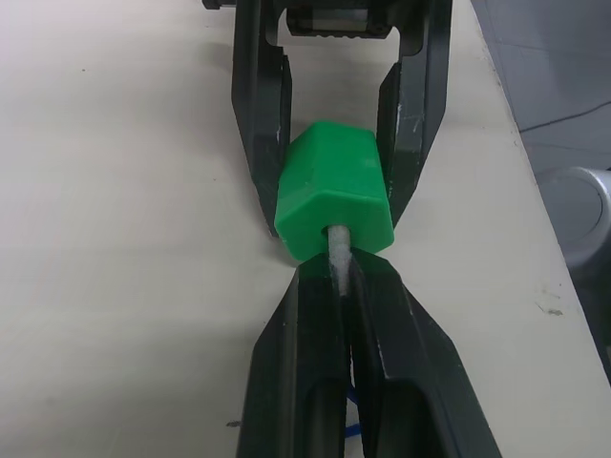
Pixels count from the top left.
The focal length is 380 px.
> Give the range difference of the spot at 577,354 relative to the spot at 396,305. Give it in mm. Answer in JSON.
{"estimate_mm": 37}
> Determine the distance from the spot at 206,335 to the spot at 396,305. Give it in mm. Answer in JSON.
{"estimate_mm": 54}
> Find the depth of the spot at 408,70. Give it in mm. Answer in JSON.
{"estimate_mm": 102}
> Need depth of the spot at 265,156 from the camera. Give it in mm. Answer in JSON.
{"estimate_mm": 102}
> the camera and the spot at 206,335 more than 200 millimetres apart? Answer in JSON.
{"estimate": false}
